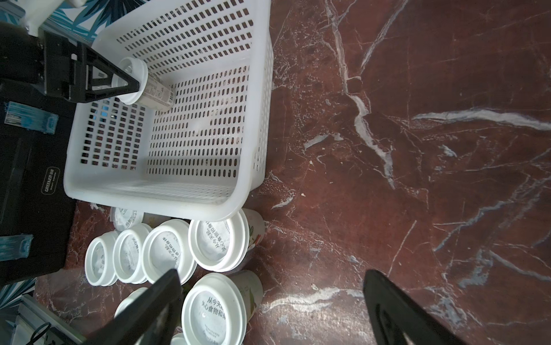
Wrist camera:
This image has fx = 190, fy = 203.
<question>To tap the yogurt cup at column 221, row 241 on the edge nearest to the gripper, which edge should the gripper aim for, right or left as seen by the camera?</question>
<answer>right</answer>
<question>If the wrist camera were remounted upside down, on which side of the yogurt cup would the gripper show up in its photos, left or right?</question>
<answer>left</answer>
<question>After a quarter turn to the left, which edge would the pale perforated basket at column 178, row 163 be closer to, the bottom or top?</question>
<answer>bottom</answer>
